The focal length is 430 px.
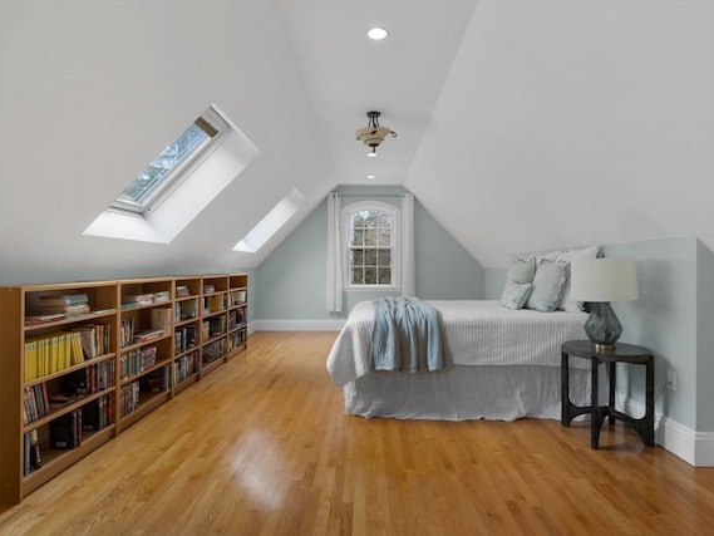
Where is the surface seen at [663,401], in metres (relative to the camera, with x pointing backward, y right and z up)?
(-2.50, 1.84, -0.80)

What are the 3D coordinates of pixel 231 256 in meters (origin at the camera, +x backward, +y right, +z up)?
(-5.44, -1.57, 0.14)

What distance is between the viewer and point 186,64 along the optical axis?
82.0 inches

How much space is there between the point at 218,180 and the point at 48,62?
2.02 m

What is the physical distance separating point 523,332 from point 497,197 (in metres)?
1.54

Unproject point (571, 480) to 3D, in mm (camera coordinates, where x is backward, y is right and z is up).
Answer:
(-2120, 1084, -1070)

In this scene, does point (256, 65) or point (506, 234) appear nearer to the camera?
point (256, 65)

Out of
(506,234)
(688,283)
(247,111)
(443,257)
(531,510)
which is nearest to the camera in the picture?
(531,510)

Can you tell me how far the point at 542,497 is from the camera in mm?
1970

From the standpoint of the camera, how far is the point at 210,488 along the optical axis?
211 centimetres

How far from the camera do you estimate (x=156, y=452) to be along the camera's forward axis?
255 centimetres

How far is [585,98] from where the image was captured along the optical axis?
2086mm

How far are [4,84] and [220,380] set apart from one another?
122 inches

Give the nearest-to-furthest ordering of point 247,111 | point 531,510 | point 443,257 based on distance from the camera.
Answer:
point 531,510 → point 247,111 → point 443,257

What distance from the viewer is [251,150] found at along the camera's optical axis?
3469mm

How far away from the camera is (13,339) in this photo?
6.83 ft

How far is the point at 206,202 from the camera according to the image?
3574 millimetres

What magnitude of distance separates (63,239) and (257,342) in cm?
372

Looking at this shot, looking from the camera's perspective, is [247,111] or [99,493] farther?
[247,111]

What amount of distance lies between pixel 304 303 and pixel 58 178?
498 centimetres

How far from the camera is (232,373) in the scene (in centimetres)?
437

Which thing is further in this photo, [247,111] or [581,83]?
[247,111]

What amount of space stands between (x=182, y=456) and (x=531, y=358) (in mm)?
2316
